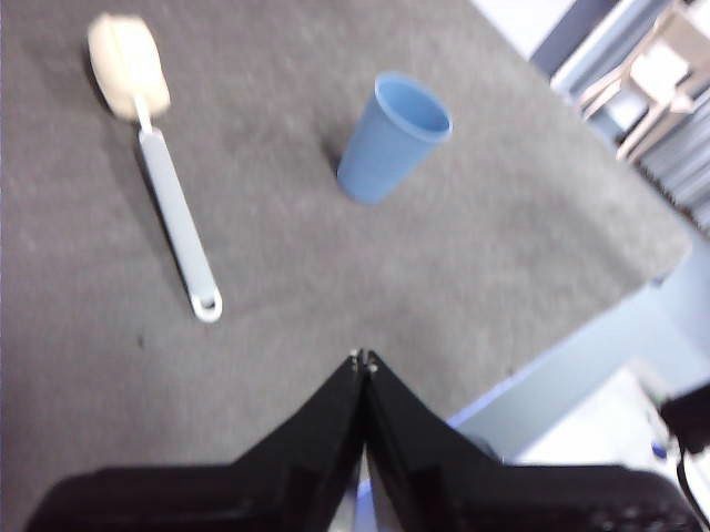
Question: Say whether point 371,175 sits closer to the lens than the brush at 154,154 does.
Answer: No.

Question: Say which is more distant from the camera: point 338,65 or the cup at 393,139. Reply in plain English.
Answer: Point 338,65, I'd say.

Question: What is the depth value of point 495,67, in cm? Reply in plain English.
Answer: Its depth is about 94.5 cm.

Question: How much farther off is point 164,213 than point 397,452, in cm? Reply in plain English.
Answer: The gap is 29.2 cm.

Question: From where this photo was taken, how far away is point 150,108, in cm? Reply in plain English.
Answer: It's 42.8 cm away.

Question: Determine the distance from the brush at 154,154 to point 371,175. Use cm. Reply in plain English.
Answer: About 19.3 cm, straight-line.

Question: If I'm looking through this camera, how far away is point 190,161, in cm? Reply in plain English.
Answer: Approximately 43.9 cm.

